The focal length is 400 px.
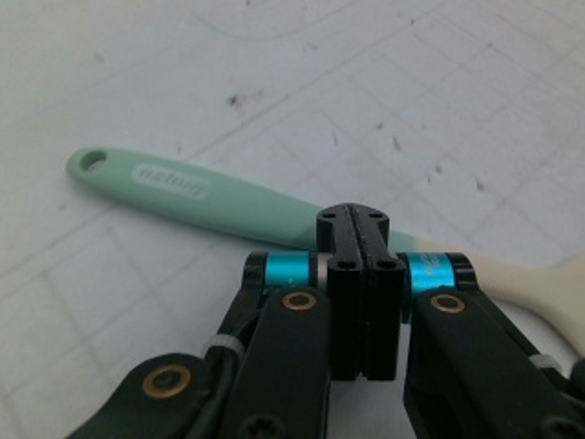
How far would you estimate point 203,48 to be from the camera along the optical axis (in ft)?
0.52

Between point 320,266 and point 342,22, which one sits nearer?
point 320,266

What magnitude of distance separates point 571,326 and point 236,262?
0.308 feet

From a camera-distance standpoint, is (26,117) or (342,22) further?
(342,22)

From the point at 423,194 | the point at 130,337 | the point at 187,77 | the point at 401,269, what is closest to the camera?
the point at 401,269

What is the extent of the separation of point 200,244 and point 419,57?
0.368 ft

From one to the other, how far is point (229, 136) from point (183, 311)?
2.38 inches

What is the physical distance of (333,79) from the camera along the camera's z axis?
149 millimetres

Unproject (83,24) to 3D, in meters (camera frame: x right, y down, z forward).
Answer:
(-0.084, -0.079, 0.163)

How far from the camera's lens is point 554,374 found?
5.7cm

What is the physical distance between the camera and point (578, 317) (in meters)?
0.10

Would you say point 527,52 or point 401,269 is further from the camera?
point 527,52

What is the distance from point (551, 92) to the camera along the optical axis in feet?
0.48

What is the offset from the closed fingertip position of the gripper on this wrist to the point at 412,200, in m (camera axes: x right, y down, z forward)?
(0.023, -0.014, 0.010)

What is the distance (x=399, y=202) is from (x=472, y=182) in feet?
0.09

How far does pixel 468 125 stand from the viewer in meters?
0.14

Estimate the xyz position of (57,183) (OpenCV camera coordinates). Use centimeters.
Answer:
(-7.3, -1.1, 12.6)

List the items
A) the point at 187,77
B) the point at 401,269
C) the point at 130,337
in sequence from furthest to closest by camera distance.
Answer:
the point at 187,77 > the point at 130,337 > the point at 401,269

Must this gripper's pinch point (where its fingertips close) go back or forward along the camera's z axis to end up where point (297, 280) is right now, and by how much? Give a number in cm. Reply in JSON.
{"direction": "back", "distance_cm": 3.3}

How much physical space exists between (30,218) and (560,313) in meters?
0.15

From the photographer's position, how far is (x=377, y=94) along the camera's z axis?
146 millimetres

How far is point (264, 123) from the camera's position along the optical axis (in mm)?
138

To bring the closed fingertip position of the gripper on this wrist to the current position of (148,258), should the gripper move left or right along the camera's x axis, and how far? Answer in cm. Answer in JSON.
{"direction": "left", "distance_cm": 5.5}

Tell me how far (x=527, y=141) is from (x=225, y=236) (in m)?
0.11

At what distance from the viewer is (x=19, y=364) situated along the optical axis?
0.10 meters

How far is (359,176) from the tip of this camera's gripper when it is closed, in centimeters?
2.7

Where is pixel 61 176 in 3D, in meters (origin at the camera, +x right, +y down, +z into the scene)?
(-0.073, -0.014, 0.128)
